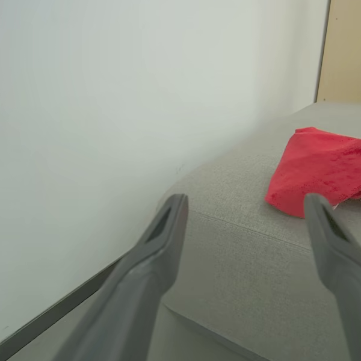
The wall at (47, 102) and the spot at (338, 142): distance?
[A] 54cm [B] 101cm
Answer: A
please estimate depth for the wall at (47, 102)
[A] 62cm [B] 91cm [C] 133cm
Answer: A
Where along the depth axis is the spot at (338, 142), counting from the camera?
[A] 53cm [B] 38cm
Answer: B
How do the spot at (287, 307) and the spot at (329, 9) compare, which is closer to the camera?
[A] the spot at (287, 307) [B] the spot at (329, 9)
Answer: A
